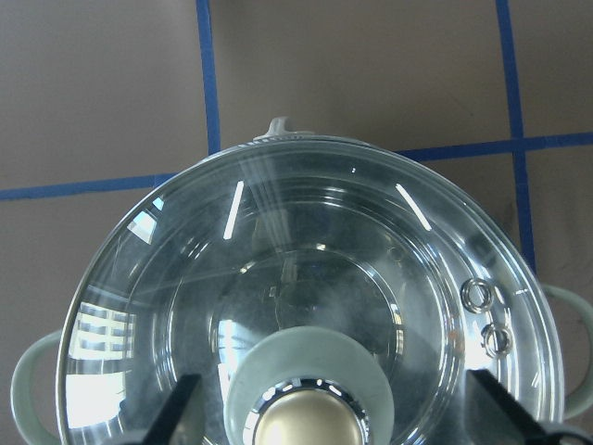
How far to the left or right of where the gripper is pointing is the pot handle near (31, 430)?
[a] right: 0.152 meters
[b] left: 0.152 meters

[b] left: 0.152 meters

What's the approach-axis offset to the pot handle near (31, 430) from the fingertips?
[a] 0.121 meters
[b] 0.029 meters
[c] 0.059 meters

[c] 0.059 meters

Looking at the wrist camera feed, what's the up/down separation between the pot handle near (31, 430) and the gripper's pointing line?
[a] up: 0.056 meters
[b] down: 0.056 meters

[b] down: 0.056 meters

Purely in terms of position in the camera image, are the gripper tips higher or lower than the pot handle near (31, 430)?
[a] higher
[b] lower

[a] higher

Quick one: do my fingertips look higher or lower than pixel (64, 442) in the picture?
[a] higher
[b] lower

[a] higher

